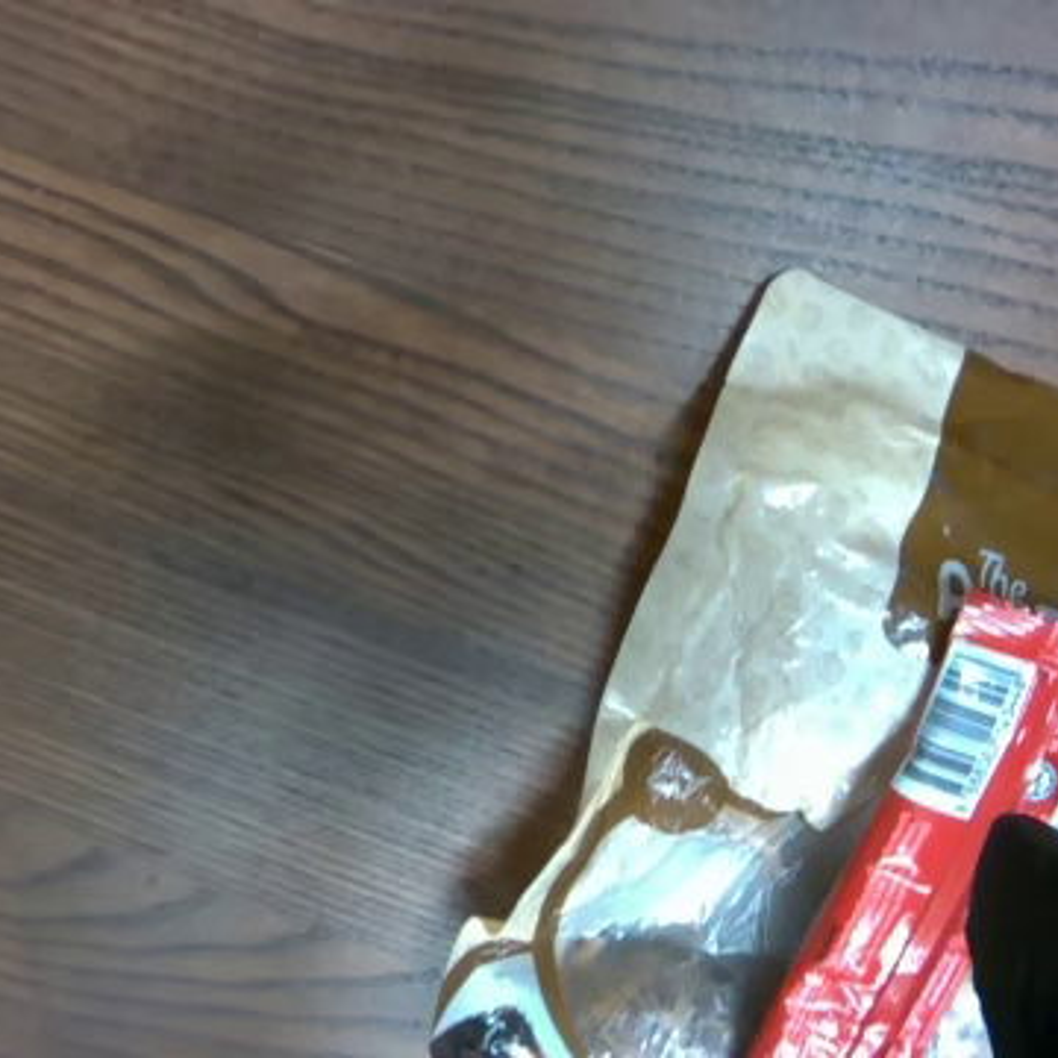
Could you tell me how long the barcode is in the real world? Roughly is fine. 3 cm.
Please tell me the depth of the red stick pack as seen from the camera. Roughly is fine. 18 cm.
